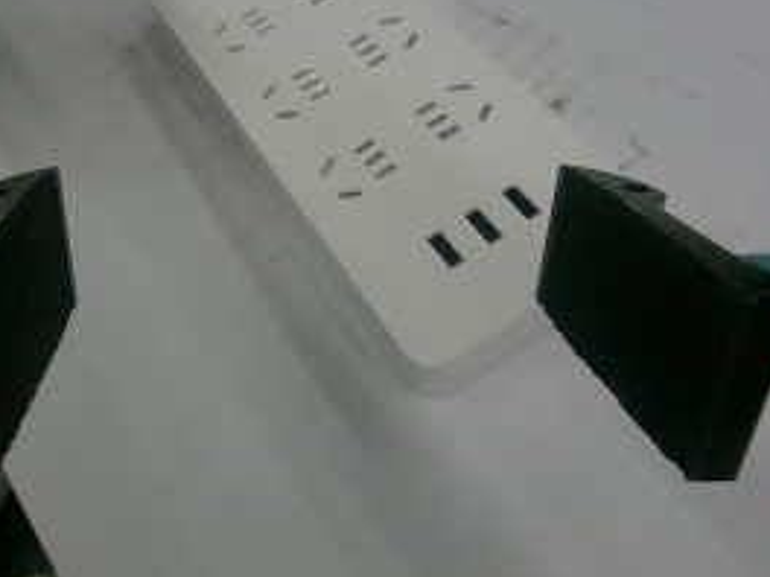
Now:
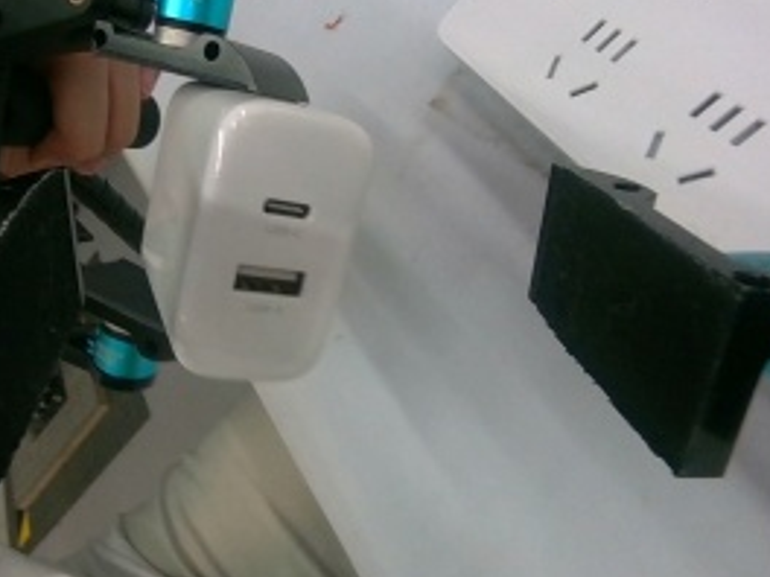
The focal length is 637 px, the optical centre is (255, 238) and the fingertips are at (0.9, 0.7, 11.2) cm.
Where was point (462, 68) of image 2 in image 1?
[156, 26]
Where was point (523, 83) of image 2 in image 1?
[197, 35]
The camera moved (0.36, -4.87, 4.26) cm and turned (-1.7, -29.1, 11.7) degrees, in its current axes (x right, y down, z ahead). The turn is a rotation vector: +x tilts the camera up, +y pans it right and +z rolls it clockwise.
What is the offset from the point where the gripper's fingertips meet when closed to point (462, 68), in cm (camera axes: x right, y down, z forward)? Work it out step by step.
Same point in image 1: (156, 26)
Lens distortion: small
Corrected for the turn = (156, 26) rotated by (1.7, 29.1, -11.7) degrees = (442, -12)
Disparity in y = -12 − 68 = -80 px
Pixels from centre = -12 − 238 = -250 px
Depth = (focal length × move down − pixels from centre × move ahead) / disparity = (637 × (-4.87) − (-250) × 4.26) / (-80) = (-3102.19 − (-1065)) / (-80) = -2037.19 / (-80) = 25.5 cm
Right of the camera = (x − centre x) × depth / focal length = (462 − 255) × 25.5 / 637 = 8.3 cm
Down from the camera = (y − centre y) × depth / focal length = (68 − 238) × 25.5 / 637 = -6.8 cm
From the fingertips = (right, down, depth) − fingertips = (8.3, -6.8, 25.5) − (0.9, 0.7, 11.2) = (7.4, -7.5, 14.3) cm
Between the fingers? no
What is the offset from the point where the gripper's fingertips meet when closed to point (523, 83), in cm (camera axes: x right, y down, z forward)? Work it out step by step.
Same point in image 1: (197, 35)
Lens distortion: small
Corrected for the turn = (197, 35) rotated by (1.7, 29.1, -11.7) degrees = (488, -19)
Disparity in y = -19 − 83 = -102 px
Pixels from centre = -19 − 238 = -257 px
Depth = (focal length × move down − pixels from centre × move ahead) / disparity = (637 × (-4.87) − (-257) × 4.26) / (-102) = (-3102.19 − (-1094.82)) / (-102) = -2007.37 / (-102) = 19.7 cm
Right of the camera = (x − centre x) × depth / focal length = (523 − 255) × 19.7 / 637 = 8.3 cm
Down from the camera = (y − centre y) × depth / focal length = (83 − 238) × 19.7 / 637 = -4.8 cm
From the fingertips = (right, down, depth) − fingertips = (8.3, -4.8, 19.7) − (0.9, 0.7, 11.2) = (7.4, -5.5, 8.5) cm
Between the fingers? no
